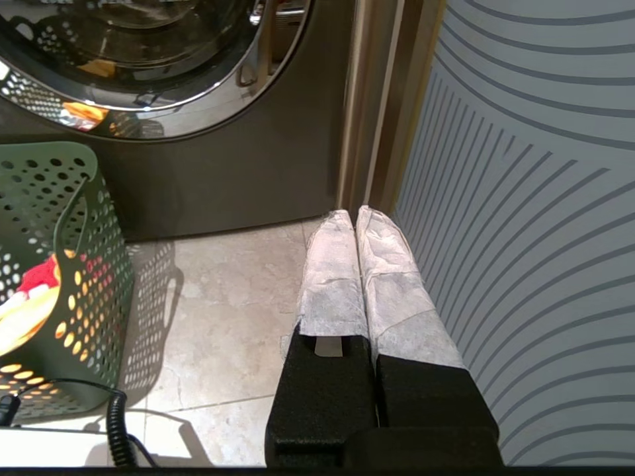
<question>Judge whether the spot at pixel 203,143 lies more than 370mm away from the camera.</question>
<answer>Yes</answer>
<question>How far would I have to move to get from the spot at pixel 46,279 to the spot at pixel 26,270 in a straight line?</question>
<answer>14.9cm</answer>
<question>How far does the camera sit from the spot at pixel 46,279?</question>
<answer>77.0cm</answer>
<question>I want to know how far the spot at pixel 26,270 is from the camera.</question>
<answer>87.3cm</answer>
